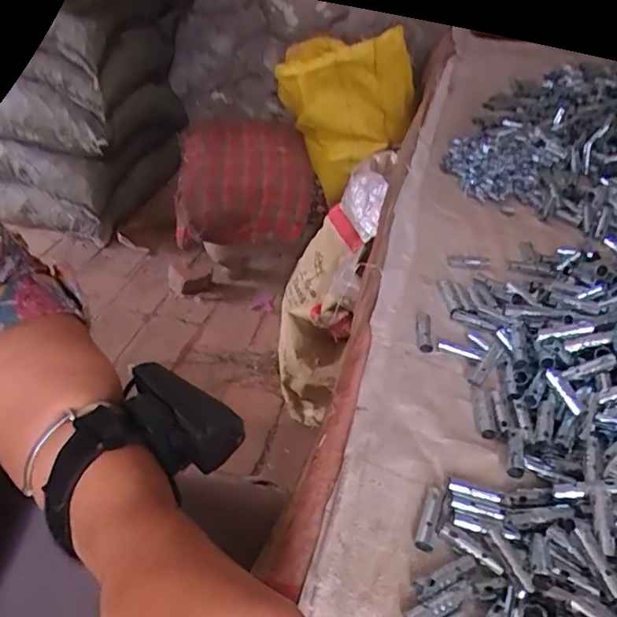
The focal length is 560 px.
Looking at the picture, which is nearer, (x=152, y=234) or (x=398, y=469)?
(x=398, y=469)

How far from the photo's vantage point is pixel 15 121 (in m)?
1.046

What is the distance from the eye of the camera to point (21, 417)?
288mm

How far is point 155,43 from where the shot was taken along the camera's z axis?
1.148 meters

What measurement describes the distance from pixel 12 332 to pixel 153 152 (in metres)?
1.021

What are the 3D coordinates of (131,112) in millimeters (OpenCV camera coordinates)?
(-374, -412, 1171)

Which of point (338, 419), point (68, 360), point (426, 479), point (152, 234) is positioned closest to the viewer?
point (68, 360)

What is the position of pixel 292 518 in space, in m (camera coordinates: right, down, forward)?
(-0.010, 0.129, 0.342)

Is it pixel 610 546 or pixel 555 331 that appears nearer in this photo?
pixel 610 546

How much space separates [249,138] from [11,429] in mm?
842

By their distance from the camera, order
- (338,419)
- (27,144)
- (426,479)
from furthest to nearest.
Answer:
(27,144), (338,419), (426,479)

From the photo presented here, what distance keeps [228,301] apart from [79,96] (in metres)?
0.473

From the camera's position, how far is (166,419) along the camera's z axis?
280mm

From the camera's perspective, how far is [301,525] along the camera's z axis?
0.334m

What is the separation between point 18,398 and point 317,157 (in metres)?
0.889

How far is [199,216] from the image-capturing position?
0.975m

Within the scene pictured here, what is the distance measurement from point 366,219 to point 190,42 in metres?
0.666

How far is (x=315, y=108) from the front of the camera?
99.0 cm

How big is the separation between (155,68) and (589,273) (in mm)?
1032

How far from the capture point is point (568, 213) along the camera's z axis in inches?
23.94

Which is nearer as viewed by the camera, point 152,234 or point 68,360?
point 68,360

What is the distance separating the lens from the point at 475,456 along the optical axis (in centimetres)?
37.3

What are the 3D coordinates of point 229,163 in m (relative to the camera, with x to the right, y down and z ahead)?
(-0.142, -0.260, 0.995)
